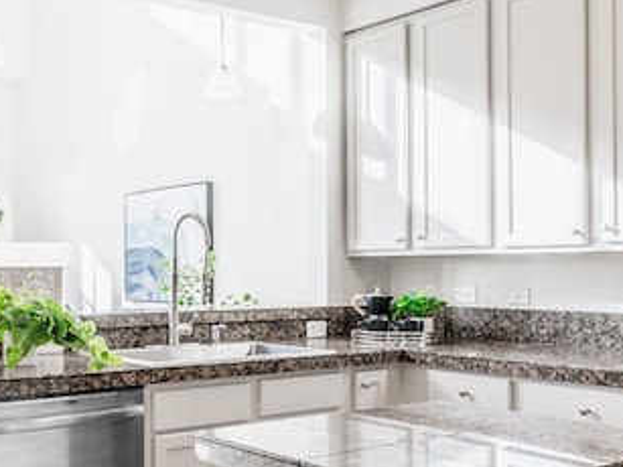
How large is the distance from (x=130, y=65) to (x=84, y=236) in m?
1.56

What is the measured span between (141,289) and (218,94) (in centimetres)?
191

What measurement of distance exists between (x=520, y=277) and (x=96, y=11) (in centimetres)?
447

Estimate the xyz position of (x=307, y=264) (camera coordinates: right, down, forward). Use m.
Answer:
(-0.03, 0.16, 4.39)

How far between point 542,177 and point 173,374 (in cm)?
164

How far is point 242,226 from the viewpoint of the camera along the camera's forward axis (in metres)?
5.07

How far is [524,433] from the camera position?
161cm

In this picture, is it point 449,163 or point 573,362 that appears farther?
point 449,163

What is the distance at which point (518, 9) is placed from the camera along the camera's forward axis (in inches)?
138

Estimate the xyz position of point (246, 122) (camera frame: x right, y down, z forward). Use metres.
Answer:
(-0.39, -0.65, 5.07)

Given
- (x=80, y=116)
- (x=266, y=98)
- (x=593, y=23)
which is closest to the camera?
(x=593, y=23)

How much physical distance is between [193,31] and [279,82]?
1.06 metres

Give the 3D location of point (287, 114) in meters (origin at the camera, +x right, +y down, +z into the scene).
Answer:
(-0.14, -0.65, 4.77)

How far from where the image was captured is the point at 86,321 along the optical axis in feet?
9.66

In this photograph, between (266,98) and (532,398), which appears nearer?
(532,398)

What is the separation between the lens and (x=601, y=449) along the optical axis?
1.48 m

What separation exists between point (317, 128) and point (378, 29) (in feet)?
1.68

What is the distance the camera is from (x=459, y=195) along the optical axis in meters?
3.66

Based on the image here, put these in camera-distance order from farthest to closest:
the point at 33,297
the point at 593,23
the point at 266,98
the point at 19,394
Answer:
the point at 266,98 > the point at 593,23 > the point at 33,297 > the point at 19,394

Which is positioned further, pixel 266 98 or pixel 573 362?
pixel 266 98

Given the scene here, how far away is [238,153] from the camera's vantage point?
513 centimetres

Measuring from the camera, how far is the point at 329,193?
4.05 m

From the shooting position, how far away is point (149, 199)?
5.96 metres
